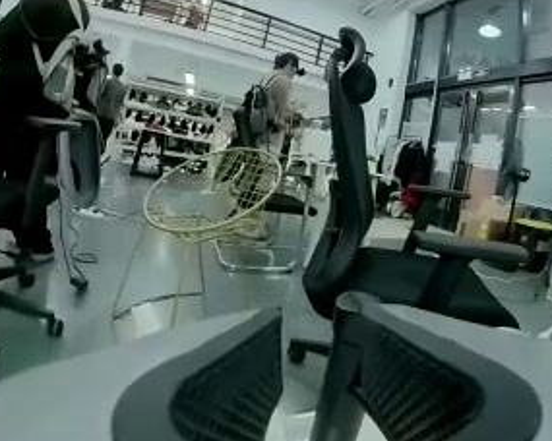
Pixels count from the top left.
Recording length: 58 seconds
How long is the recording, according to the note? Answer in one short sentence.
The recording is 58 seconds long.

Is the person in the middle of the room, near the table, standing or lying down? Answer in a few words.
Standing up

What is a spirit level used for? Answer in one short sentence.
A spirit level is used to check whether a surface is perfectly horizontal or vertical.

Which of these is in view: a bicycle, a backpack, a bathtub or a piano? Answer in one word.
Backpack

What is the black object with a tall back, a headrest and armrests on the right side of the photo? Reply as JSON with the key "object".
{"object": "office chair"}

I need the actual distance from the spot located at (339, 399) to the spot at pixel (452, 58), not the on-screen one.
5.68 metres

